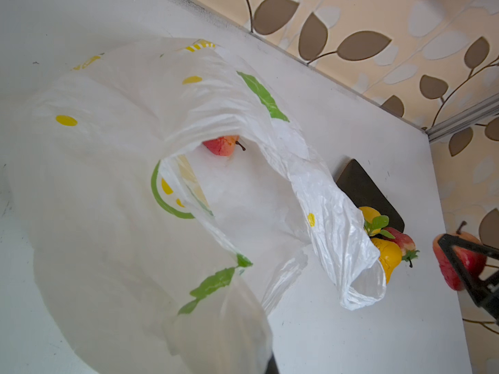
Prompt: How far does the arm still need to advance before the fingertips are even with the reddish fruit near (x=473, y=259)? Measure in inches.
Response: 6.3 inches

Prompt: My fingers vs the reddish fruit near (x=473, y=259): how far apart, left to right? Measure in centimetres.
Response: 27.5 centimetres to the right

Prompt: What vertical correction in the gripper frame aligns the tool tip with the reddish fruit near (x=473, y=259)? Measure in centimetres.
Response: 9.3 centimetres down

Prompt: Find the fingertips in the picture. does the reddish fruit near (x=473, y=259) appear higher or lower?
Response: higher

